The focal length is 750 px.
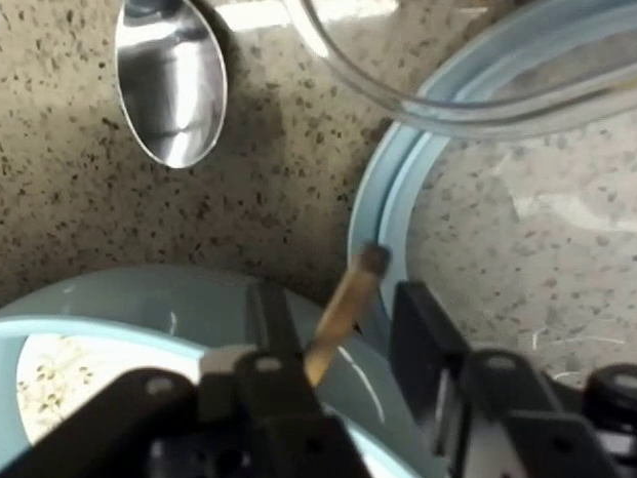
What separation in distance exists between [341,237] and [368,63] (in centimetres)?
6.5

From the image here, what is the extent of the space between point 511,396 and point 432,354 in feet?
0.094

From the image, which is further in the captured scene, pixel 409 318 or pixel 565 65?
pixel 565 65

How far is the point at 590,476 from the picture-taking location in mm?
97

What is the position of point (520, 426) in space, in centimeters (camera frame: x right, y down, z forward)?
(2.7, 2.6, 10.8)

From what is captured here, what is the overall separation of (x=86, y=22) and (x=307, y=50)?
7.6 cm

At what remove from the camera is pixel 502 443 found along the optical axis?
11.1cm

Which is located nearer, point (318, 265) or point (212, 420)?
point (212, 420)

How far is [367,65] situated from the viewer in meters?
0.234

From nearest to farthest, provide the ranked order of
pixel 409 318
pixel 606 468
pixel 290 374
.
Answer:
pixel 606 468 < pixel 290 374 < pixel 409 318

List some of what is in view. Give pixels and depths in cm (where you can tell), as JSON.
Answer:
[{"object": "wooden chopstick", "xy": [340, 323]}, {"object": "spoon", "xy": [171, 83], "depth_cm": 23.2}]

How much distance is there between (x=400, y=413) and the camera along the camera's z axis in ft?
0.732

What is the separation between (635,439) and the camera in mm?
123

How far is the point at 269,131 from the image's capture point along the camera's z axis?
0.255 m

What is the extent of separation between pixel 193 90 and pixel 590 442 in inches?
6.48

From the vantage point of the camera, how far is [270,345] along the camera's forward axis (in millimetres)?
138

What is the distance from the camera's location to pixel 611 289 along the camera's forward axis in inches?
10.15

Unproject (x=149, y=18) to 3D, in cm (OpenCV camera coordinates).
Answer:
(-5.2, -6.8, 23.0)
